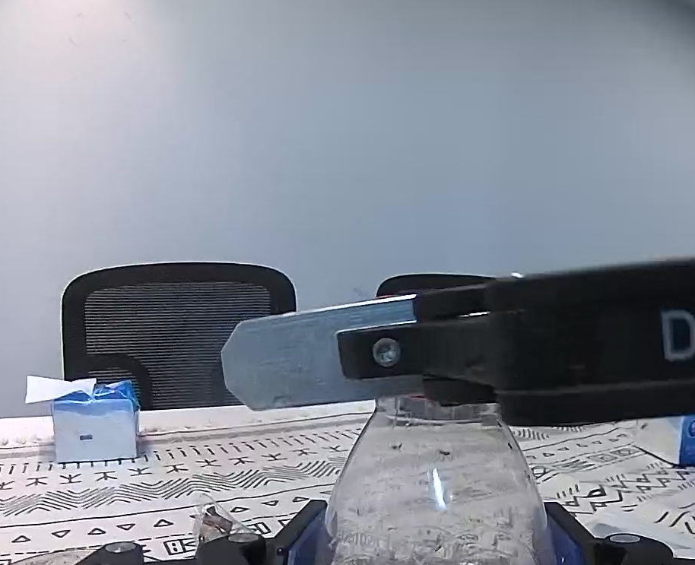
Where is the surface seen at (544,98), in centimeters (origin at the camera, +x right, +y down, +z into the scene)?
(72.4, -73.8, 201.8)

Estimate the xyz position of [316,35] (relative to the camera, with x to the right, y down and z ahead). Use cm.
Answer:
(-12.8, -83.6, 177.9)

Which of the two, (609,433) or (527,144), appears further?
(527,144)

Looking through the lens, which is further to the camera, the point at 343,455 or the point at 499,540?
the point at 343,455

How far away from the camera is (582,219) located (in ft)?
6.645

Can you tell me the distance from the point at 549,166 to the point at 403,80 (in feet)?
2.073

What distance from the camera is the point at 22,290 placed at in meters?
1.452

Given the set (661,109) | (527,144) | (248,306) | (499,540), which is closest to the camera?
(499,540)

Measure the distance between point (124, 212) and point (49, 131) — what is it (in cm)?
37.2

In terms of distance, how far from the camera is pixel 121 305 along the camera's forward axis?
991 mm

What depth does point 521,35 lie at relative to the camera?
2022 mm

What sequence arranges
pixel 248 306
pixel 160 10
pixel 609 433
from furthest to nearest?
1. pixel 160 10
2. pixel 248 306
3. pixel 609 433

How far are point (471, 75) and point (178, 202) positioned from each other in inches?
43.54

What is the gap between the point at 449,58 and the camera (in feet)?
6.269

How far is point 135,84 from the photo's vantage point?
1.603 m

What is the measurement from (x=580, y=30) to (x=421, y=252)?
50.70 inches

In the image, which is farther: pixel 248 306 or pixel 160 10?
pixel 160 10

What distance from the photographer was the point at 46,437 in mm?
670

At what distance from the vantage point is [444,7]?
192.9 centimetres

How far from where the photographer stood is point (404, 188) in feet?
5.962

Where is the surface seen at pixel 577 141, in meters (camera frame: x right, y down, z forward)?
(0.873, -0.582, 2.048)

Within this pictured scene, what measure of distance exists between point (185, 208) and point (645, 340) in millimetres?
1663

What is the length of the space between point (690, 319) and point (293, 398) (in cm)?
7.4
